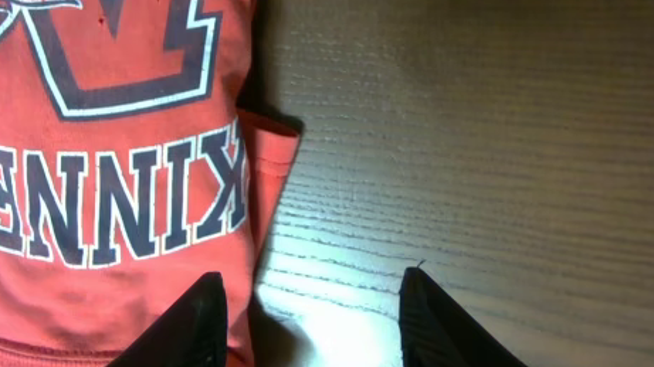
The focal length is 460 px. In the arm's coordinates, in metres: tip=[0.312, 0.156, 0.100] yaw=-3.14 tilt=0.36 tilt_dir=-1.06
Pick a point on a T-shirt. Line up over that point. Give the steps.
T-shirt: at (91, 174)
Going straight down, the gripper lands at: (354, 189)
Gap right in the image ≈ -0.097 m
Gap up in the image ≈ 0.011 m
Image right, in the arm's axes = (cos(yaw), sin(yaw)) = (cos(-3.14), sin(-3.14)) = (-1.000, -0.002)
Image up, in the arm's axes = (-sin(yaw), cos(yaw)) = (0.002, -1.000)
Move = gap right × image right + gap up × image up = -0.097 × (-1.000, -0.002) + 0.011 × (0.002, -1.000) = (0.097, -0.011) m
Goal = tip + move = (0.312, 0.156) + (0.097, -0.011) = (0.409, 0.145) m
Distance to move = √(0.097² + (-0.011)²) = 0.098 m
Lined up before the move (within 0.02 m)? 0.098 ≥ 0.02, so no
